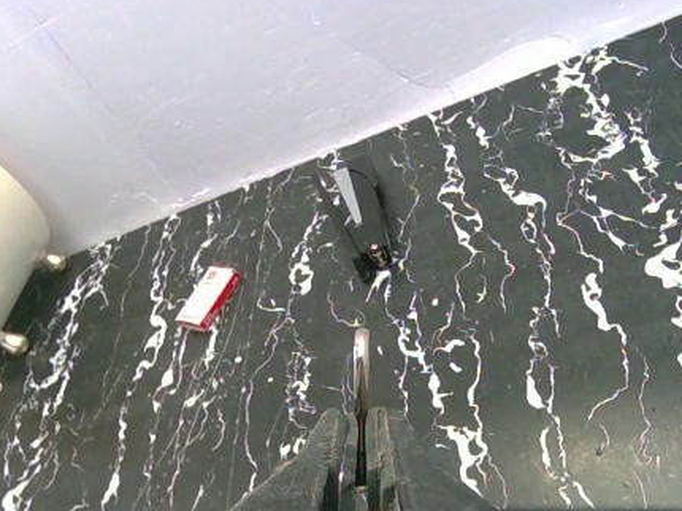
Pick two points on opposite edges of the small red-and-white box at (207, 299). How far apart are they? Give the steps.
Real size ≈ 7.3 cm
Opposite edges: (188, 328), (230, 268)
Size in pixels = sqrt((230 - 188)^2 + (328 - 268)^2) = 73 px
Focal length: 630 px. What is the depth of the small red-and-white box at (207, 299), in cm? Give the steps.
Depth = focal length * real size / size in pixels = 630 * 7.3 / 73 = 63.0 cm
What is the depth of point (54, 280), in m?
0.792
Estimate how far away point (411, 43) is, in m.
0.623
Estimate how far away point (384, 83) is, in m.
0.654
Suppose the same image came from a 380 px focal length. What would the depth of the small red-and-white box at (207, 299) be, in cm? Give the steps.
Depth = focal length * real size / size in pixels = 380 * 7.3 / 73 = 38.0 cm
